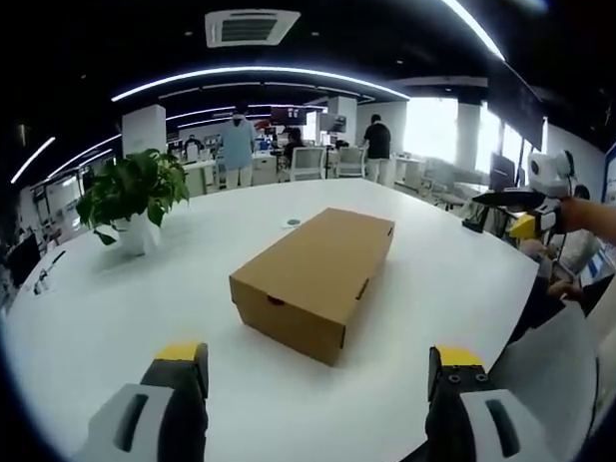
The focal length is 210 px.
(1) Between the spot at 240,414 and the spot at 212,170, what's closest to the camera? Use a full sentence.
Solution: Of the spot at 240,414 and the spot at 212,170, the one in front from the camera's view is the spot at 240,414.
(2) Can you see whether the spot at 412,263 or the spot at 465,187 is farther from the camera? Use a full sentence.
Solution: Looking at the spot at 412,263 and the spot at 465,187, the one further back is the spot at 465,187.
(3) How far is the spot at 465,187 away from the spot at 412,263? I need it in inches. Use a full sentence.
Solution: Going straight from the spot at 465,187 to the spot at 412,263 covers 81.5 inches.
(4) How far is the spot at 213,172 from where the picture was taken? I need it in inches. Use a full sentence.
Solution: The z-distance from the camera to the spot at 213,172 is 122.5 inches.
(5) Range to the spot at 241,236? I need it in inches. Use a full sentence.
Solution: The spot at 241,236 is at a depth of 21.9 inches.
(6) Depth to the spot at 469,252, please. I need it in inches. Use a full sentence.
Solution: The scene depth at the spot at 469,252 is 18.7 inches.
